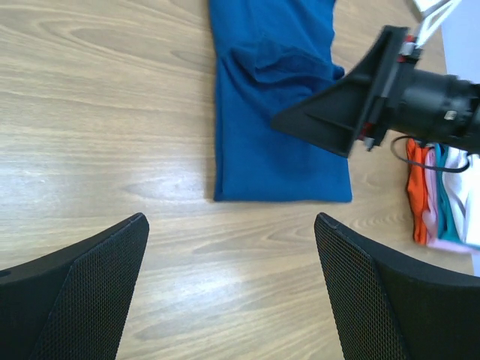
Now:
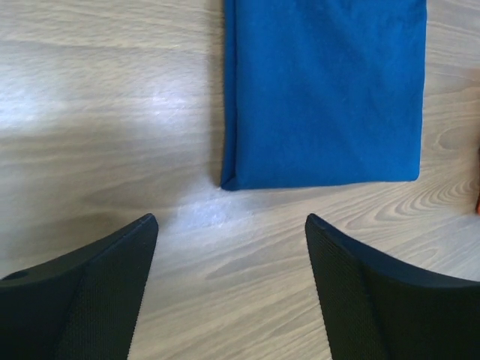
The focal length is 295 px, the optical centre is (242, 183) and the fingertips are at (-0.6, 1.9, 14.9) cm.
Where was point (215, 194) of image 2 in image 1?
[206, 201]
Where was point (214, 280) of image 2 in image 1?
[198, 255]
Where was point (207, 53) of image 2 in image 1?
[198, 115]
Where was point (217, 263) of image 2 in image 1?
[200, 243]
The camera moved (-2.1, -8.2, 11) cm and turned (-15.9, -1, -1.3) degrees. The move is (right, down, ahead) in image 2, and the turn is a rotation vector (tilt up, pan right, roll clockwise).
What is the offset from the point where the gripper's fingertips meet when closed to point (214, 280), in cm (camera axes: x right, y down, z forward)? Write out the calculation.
Same point in image 1: (198, 255)
Lens distortion: small
Without the rotation = (198, 255) rotated by (15.9, 1, 1.3) degrees = (204, 171)
Parallax in y = 171 − 280 = -109 px
Pixels from centre = 171 − 183 = -12 px
Depth = (focal length × move down − pixels from centre × move ahead) / parallax = (295 × (-8.2) − (-12) × 11) / (-109) = (-2419 − (-132)) / (-109) = -2287 / (-109) = 21.0 cm
Right of the camera = (x − centre x) × depth / focal length = (214 − 242) × 21.0 / 295 = -2.0 cm
Down from the camera = (y − centre y) × depth / focal length = (280 − 183) × 21.0 / 295 = 6.9 cm
Offset = (right, down, depth) − fingertips = (-2.0, 6.9, 21.0) − (-0.6, 1.9, 14.9) = (-1.4, 5.0, 6.1) cm
If I closed now, would that point be between the fingertips? no
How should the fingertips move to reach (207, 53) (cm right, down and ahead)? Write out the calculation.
Same point in image 1: (198, 115)
Lens distortion: small
Without the rotation = (198, 115) rotated by (15.9, 1, 1.3) degrees = (201, 20)
Parallax in y = 20 − 53 = -33 px
Pixels from centre = 20 − 183 = -163 px
Depth = (focal length × move down − pixels from centre × move ahead) / parallax = (295 × (-8.2) − (-163) × 11) / (-33) = (-2419 − (-1793)) / (-33) = -626 / (-33) = 19.0 cm
Right of the camera = (x − centre x) × depth / focal length = (207 − 242) × 19.0 / 295 = -2.3 cm
Down from the camera = (y − centre y) × depth / focal length = (53 − 183) × 19.0 / 295 = -8.4 cm
Offset = (right, down, depth) − fingertips = (-2.3, -8.4, 19.0) − (-0.6, 1.9, 14.9) = (-1.7, -10.3, 4.1) cm
If I closed now, would that point be between the fingertips? no
